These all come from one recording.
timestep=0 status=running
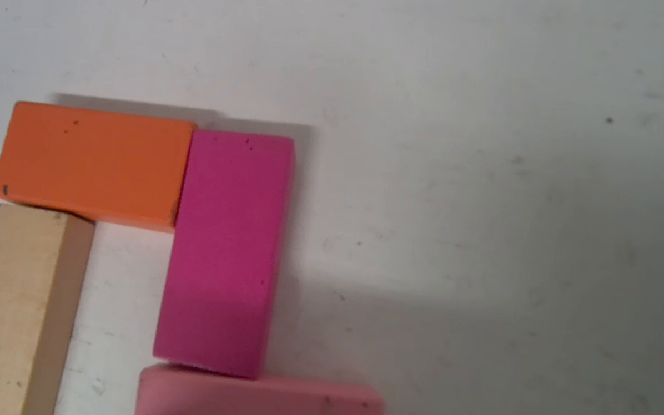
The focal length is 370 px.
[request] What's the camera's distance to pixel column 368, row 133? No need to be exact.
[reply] 0.12 m.
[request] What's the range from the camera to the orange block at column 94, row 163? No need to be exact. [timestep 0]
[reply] 0.10 m.
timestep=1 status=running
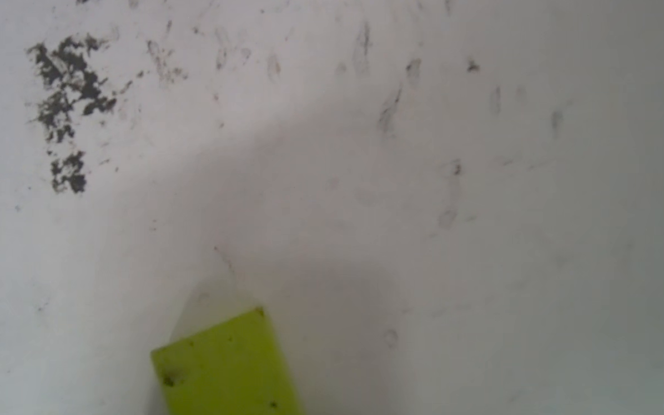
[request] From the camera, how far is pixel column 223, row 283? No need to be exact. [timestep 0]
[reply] 0.09 m.
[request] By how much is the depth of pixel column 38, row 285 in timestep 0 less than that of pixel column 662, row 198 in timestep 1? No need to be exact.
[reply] 0.03 m.
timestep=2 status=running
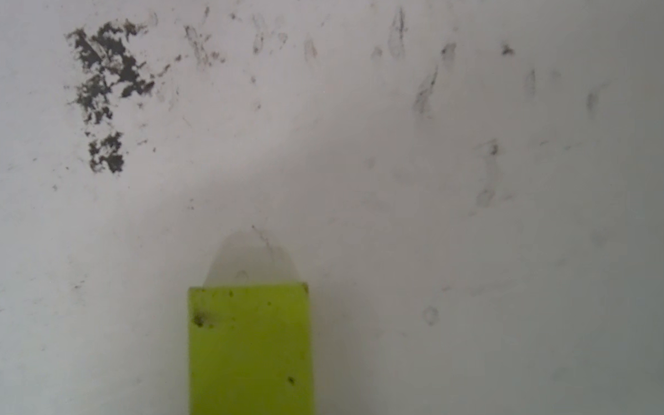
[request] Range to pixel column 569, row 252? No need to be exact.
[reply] 0.11 m.
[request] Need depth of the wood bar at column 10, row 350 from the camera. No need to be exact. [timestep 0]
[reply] 0.08 m.
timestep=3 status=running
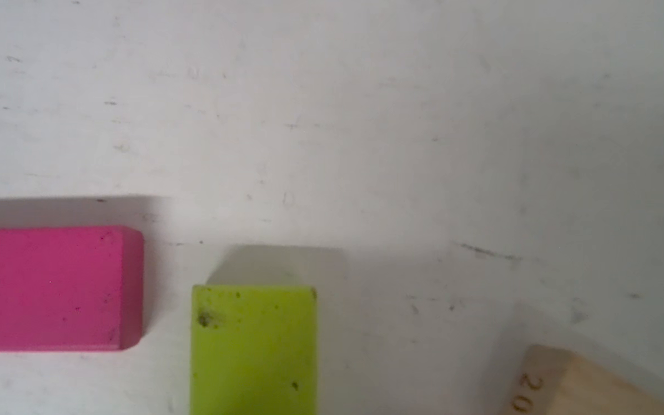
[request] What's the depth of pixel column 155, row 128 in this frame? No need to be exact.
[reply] 0.10 m.
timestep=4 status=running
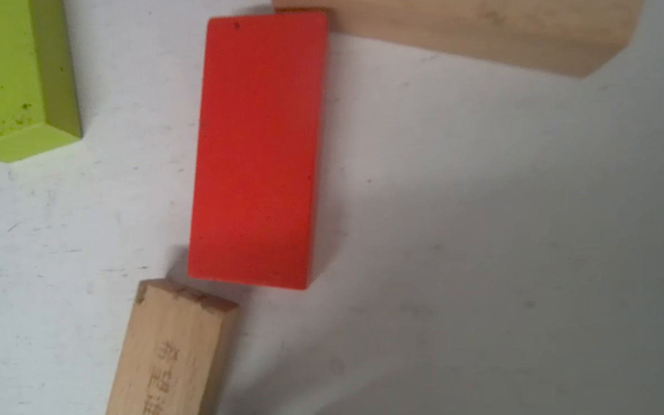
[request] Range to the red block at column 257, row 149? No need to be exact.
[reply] 0.09 m.
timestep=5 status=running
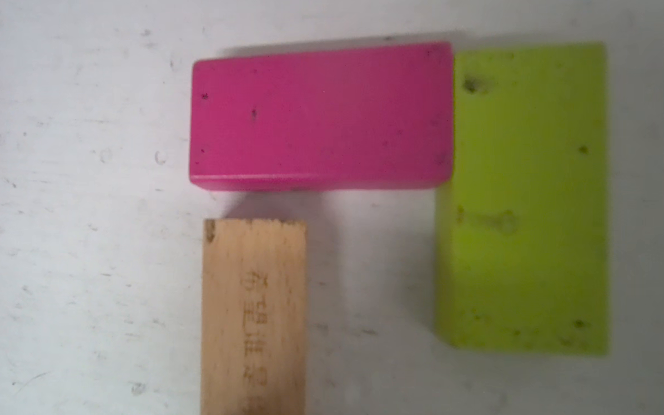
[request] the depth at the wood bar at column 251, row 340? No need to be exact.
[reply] 0.08 m.
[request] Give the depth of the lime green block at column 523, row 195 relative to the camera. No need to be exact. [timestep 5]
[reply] 0.09 m.
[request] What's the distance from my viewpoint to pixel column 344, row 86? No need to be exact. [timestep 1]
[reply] 0.12 m.
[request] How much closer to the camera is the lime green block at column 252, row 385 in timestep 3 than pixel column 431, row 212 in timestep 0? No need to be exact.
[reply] 0.03 m.
